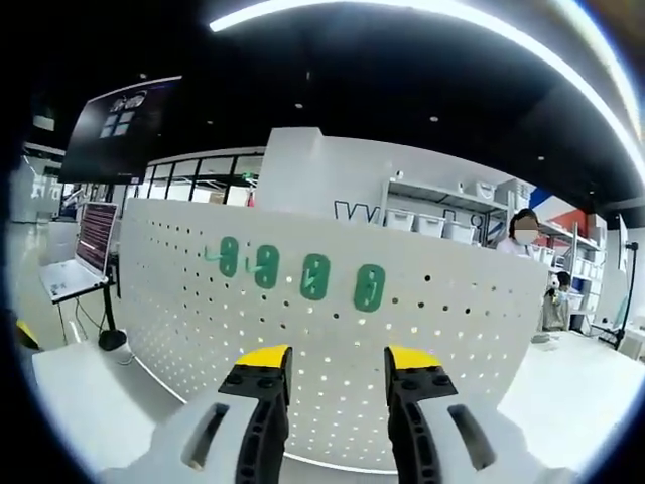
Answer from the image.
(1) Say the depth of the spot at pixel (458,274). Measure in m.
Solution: Relative to the camera, the spot at pixel (458,274) sits at a depth of 0.177 m.
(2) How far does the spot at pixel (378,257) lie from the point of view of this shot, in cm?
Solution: In this image, the depth of the spot at pixel (378,257) is roughly 18.9 cm.
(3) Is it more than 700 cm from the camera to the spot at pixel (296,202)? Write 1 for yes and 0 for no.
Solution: 0
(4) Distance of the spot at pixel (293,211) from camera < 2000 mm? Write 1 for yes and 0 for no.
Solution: 0
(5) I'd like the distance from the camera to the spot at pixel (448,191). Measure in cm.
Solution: From the viewpoint of this photo, the spot at pixel (448,191) is 199.6 cm away.
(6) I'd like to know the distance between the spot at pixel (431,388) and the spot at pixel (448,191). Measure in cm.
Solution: The spot at pixel (431,388) and the spot at pixel (448,191) sit about 235.7 cm from each other.
